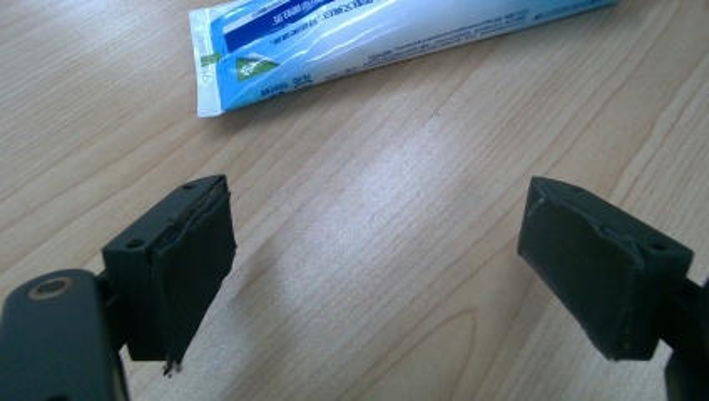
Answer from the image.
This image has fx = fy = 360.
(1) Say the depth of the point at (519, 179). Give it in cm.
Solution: Roughly 12.9 centimetres.
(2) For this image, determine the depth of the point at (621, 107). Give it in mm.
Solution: The point at (621, 107) sits about 141 millimetres away.
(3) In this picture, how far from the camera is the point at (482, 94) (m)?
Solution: Depth: 0.144 metres.
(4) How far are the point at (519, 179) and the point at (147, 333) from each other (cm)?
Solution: Estimated: 11.9 centimetres.
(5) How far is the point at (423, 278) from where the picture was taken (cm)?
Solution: Estimated at 11.5 centimetres.
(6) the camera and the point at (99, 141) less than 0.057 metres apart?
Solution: Nope
